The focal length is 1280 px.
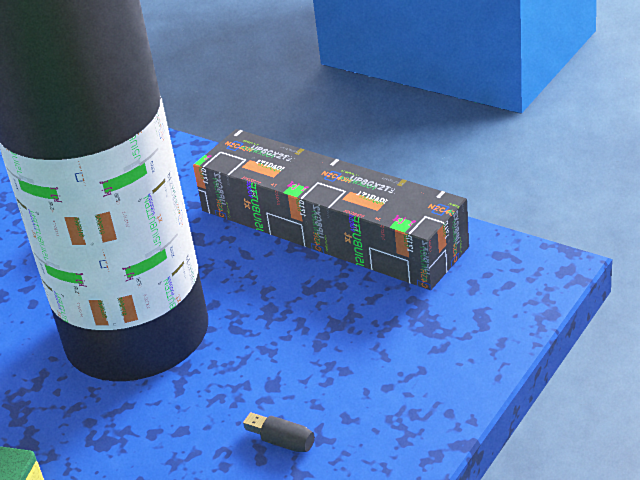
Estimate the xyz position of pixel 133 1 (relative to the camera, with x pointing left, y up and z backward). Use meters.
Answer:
(0.091, 0.116, -0.623)

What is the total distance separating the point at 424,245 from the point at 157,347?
165 millimetres

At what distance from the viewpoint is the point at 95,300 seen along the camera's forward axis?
2.278 ft

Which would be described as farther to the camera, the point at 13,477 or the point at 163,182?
the point at 163,182

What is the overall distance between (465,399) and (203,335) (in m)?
0.163

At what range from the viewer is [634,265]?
176.4 centimetres

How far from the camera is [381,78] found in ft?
7.267

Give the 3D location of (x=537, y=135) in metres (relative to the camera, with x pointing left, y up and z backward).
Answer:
(-0.347, 0.167, -2.037)

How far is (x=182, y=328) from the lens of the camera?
2.392ft

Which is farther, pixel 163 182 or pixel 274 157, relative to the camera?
pixel 274 157

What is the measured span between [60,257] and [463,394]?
22.9 centimetres

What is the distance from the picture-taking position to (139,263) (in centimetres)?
68.5

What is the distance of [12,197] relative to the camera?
2.921 feet

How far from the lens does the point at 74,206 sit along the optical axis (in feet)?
2.147

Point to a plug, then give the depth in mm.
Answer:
(280,432), 671 mm

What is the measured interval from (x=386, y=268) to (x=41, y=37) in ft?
0.895

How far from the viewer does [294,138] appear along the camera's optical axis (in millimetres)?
2106

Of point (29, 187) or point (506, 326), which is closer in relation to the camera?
point (29, 187)
